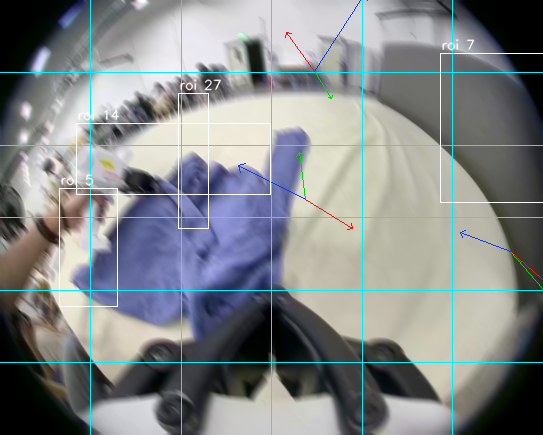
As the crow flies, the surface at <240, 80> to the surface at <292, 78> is 1.90 m.
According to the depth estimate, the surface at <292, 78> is 4.13 m from the camera.
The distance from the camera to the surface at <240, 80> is 4.38 m.
